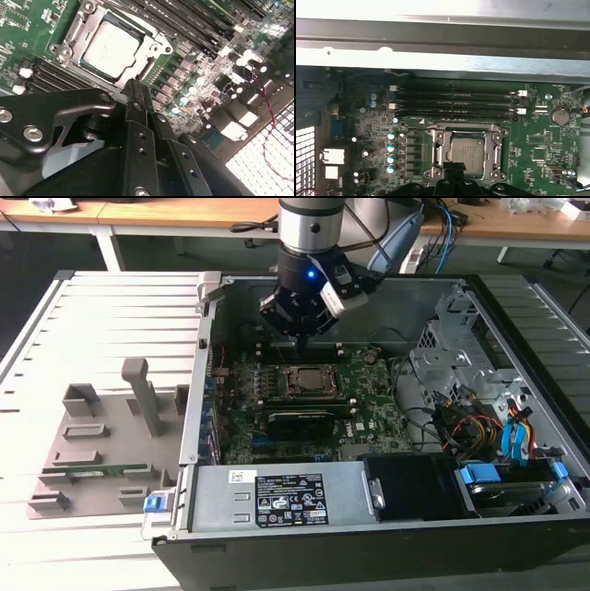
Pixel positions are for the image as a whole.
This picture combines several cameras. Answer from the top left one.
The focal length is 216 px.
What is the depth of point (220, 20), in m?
0.196
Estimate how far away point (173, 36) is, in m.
0.206
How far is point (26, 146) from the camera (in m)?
0.065
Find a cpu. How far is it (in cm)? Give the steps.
Pixel: (110, 48)
Endpoints: (93, 40), (133, 62)
Apparent span = sqrt((133 - 93)**2 + (62 - 40)**2) = 46 px
Actual span ~ 4.3 cm
Depth = focal length * actual span / apparent span = 216 * 4.3 / 46 = 20.2 cm
